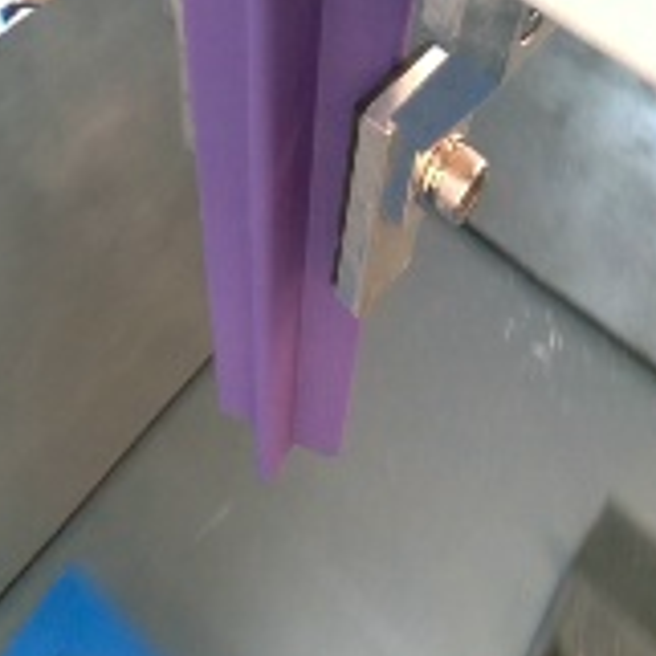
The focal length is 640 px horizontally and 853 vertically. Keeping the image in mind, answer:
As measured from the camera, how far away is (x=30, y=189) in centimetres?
36.8

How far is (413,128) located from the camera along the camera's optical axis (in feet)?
0.394

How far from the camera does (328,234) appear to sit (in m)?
0.156

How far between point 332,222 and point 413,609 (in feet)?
0.954

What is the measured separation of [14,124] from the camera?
0.361 meters

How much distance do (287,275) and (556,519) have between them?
336 mm

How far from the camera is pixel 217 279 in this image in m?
0.170

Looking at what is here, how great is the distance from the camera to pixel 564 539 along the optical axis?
43.1cm

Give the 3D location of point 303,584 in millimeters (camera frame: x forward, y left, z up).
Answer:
(397, 16, -119)

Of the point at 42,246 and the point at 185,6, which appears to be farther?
the point at 42,246

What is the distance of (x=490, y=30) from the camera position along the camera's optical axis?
0.101m

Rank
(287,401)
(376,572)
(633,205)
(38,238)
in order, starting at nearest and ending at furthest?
(287,401) → (38,238) → (376,572) → (633,205)

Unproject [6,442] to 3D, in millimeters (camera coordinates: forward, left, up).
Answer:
(362, 193, -52)

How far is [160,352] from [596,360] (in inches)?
12.61

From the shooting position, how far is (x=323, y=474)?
43.2cm

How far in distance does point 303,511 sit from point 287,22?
0.332 m

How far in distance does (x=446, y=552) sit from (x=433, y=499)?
0.028 metres

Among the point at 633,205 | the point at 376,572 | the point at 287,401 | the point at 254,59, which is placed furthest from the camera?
the point at 633,205

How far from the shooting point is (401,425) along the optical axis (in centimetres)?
45.6

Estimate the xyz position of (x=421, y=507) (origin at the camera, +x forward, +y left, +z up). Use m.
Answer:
(0.430, -0.060, -0.088)

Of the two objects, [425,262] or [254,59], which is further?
[425,262]

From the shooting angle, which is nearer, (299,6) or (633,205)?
(299,6)

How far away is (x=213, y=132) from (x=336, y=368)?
0.235 feet
